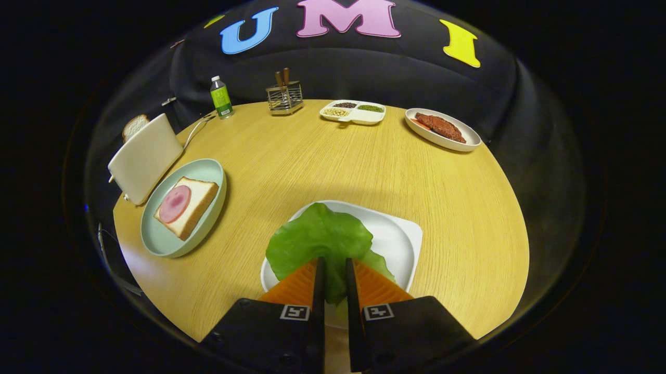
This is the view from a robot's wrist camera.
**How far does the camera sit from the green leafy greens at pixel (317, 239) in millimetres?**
148 millimetres

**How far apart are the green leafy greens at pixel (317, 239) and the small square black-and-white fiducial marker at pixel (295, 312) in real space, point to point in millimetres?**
89 millimetres

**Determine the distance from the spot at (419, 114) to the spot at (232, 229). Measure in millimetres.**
483 millimetres

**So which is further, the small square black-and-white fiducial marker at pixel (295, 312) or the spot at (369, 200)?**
the spot at (369, 200)

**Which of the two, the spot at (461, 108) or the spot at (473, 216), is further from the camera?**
the spot at (461, 108)

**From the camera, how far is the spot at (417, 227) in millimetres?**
162 millimetres

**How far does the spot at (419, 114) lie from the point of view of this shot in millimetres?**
361 millimetres

